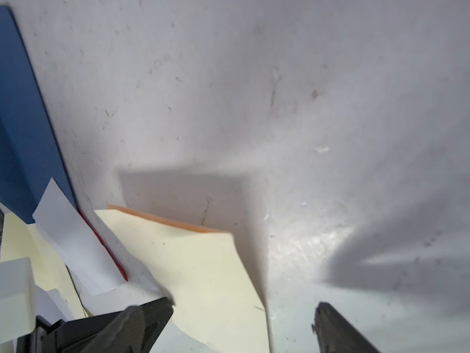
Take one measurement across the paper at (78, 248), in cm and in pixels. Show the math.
Actual size ~ 13.0 cm
Opposite edges: (41, 199), (110, 289)
Apparent size = sqrt((110 - 41)**2 + (289 - 199)**2) = 113 px
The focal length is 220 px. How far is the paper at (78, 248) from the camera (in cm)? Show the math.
Distance from the camera = focal length * actual size / apparent size = 220 * 13.0 / 113 = 25.3 cm
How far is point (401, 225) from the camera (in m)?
0.077
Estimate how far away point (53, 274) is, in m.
0.445
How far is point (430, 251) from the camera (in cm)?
7.6
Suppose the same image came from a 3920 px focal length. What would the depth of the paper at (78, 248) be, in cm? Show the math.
Distance from the camera = focal length * actual size / apparent size = 3920 * 13.0 / 113 = 451.0 cm
